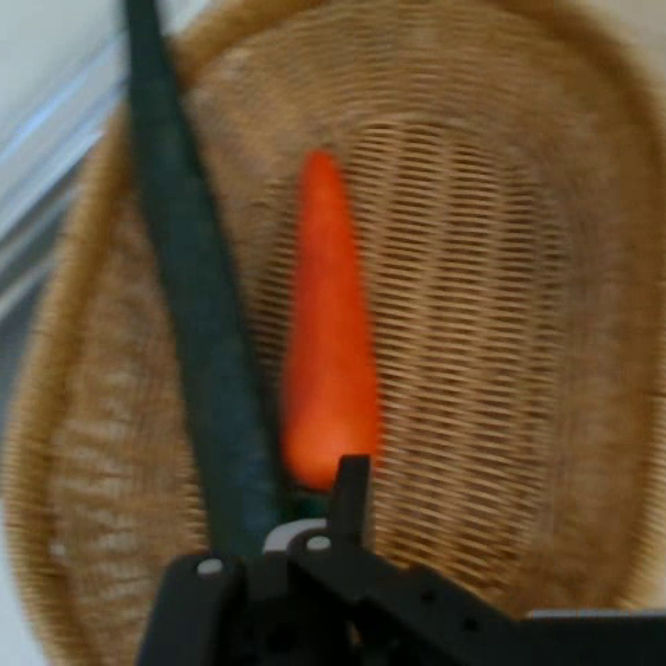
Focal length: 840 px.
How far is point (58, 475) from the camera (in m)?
0.365
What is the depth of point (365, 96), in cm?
44.0
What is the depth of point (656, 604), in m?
0.351
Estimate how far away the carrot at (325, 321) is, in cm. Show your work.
Physical span ≈ 3.6 cm
Edges: (292, 321), (369, 321)
Apparent span = 369 - 292 = 77 px
Distance from the camera = focal length * physical span / apparent span = 840 * 3.6 / 77 = 39.3 cm
